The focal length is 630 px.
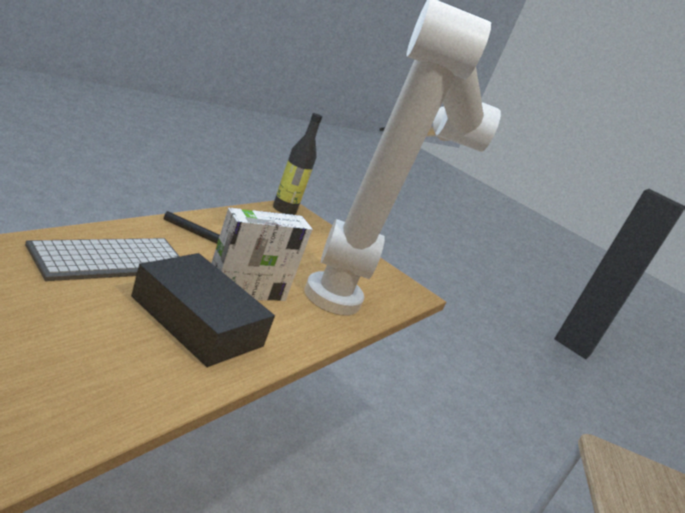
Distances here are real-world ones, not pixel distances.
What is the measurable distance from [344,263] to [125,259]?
0.468 metres

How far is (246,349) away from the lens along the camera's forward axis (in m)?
1.206

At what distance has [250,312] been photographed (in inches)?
47.19

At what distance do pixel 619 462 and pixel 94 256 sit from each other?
1.469 meters

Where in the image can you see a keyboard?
[95,256]

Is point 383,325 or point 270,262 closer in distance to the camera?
point 270,262

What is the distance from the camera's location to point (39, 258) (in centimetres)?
122.3

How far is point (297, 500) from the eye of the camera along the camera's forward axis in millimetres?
1843

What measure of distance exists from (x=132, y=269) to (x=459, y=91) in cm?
75.6

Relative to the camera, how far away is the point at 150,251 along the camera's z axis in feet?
4.546

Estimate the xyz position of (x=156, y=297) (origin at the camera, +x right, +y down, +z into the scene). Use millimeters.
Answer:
(-350, 77, 1195)

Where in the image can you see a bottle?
[298,170]

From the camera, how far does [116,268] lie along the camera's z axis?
1.282 m

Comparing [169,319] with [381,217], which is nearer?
[169,319]

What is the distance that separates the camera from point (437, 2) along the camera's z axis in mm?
1116

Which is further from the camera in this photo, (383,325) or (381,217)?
(383,325)

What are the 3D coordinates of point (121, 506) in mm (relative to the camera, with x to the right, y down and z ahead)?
(-566, 640, 1623)

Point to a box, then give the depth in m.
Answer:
[202,308], 1.155 m

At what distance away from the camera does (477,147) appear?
1.506 m

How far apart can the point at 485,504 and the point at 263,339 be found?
1.265 meters
